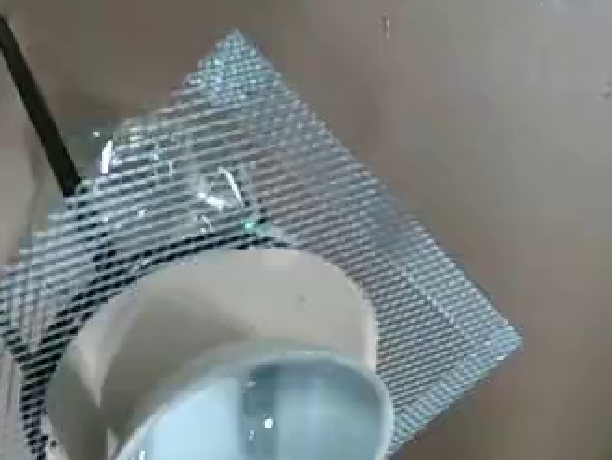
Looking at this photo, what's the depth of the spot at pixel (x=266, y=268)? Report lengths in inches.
6.1 inches

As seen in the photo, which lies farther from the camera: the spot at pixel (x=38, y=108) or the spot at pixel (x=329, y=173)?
The spot at pixel (x=38, y=108)

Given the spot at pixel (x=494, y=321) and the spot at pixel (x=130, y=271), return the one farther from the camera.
The spot at pixel (x=494, y=321)

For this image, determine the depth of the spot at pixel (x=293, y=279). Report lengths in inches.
6.3 inches

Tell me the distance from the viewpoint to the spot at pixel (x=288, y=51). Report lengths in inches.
10.9 inches

